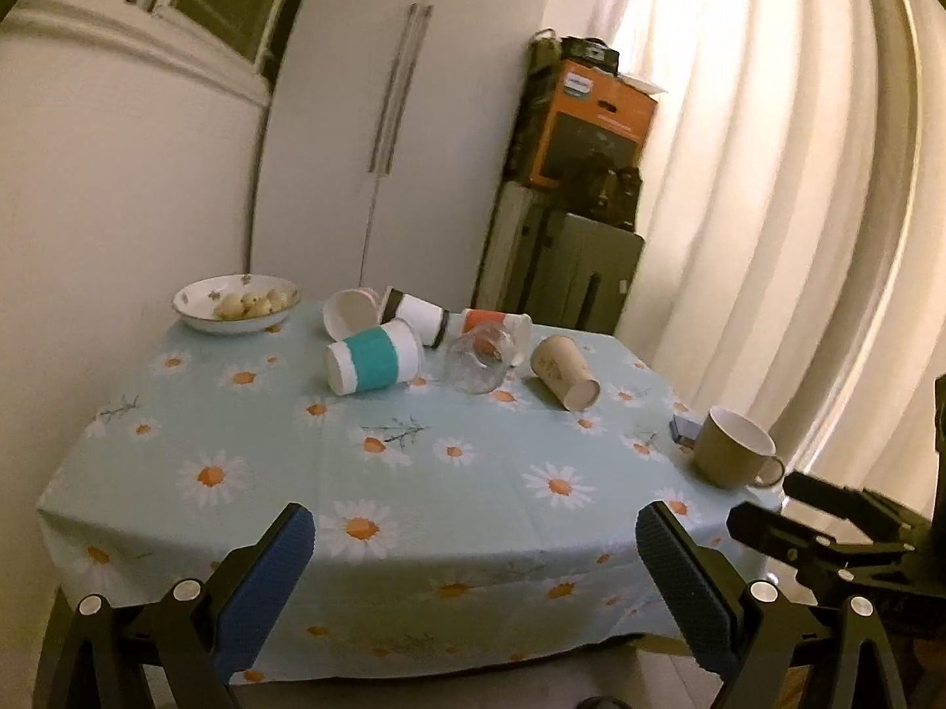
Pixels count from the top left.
Which of the daisy tablecloth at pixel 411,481 and the tan paper cup at pixel 565,374 is the camera farther from?

tan paper cup

the tan paper cup at pixel 565,374 how wide
Measure in millimeters. No need to be exact.

60

Roughly how long would you say the tan paper cup at pixel 565,374 is? Measure in millimeters. No need to be exact.

101

Who is nearer to the camera, the teal-banded cup at pixel 375,365 or the orange-banded cup at pixel 507,322?

teal-banded cup

Now find how far the tan mug at pixel 731,449 is from the orange-banded cup at pixel 507,322. Measure in millimeters. No need to be exact.

324

